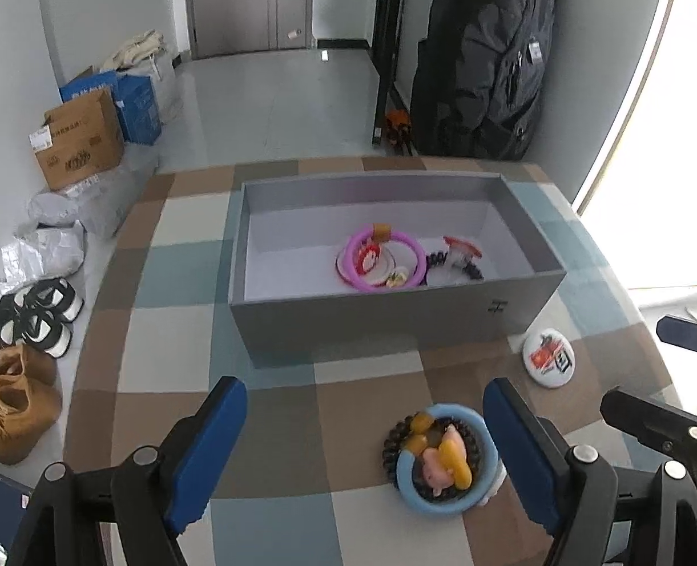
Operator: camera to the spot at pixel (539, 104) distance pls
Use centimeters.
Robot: about 44.8 centimeters
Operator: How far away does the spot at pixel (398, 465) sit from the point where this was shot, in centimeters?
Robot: about 15.1 centimeters
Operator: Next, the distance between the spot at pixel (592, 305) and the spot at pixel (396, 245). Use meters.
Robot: about 0.168 meters
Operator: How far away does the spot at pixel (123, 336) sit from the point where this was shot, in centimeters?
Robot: about 20.1 centimeters
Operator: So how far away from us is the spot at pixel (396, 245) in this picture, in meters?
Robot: about 0.261 meters
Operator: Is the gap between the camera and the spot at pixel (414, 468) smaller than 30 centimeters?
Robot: yep
